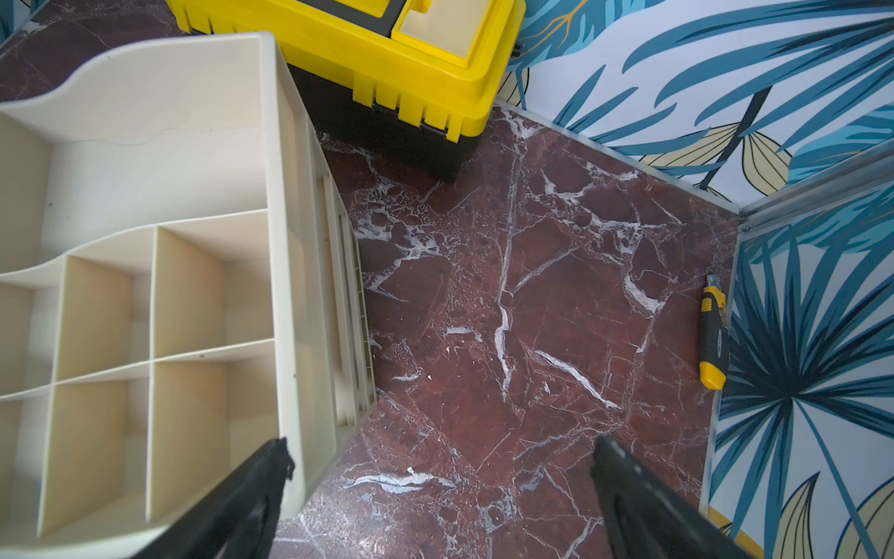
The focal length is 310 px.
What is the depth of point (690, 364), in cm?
44.1
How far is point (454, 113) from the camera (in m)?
0.32
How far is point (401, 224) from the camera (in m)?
0.45
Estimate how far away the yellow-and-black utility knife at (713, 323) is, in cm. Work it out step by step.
Actual size: about 16.1 cm
Edges: (713, 274), (713, 390)
Size in pixels = 390 - 274 = 116 px
Depth = focal length * actual size / size in pixels = 310 * 16.1 / 116 = 43.0 cm
